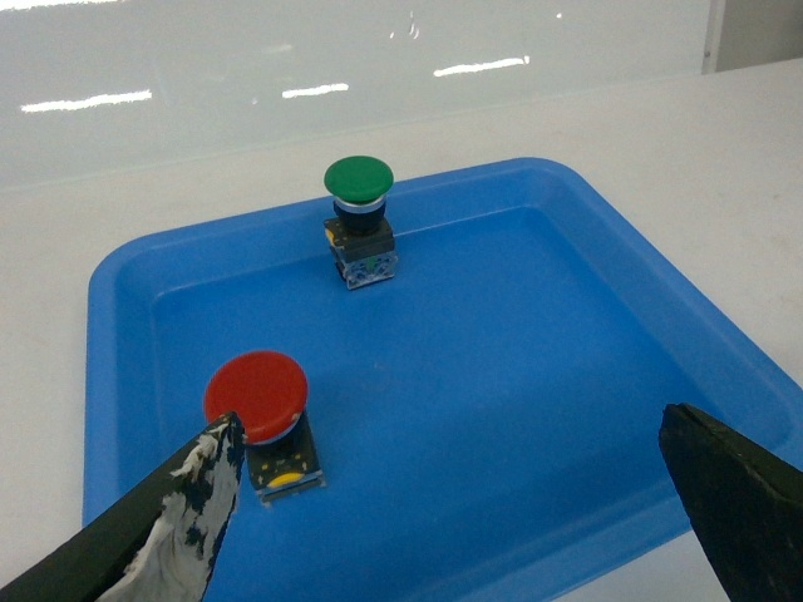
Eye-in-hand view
How far is the tray in front of your fingers, counting only the gripper's forward direction?
a) 144 mm
b) 68 mm
-> a
Quick check: the red button @ x=260, y=385 or the green button @ x=358, y=181, which is closer to the claw?
a) the green button
b) the red button
-> b
What's the horizontal offset of the tray from the tool tip in this view?
a) 38 mm to the left
b) 38 mm to the right
-> b
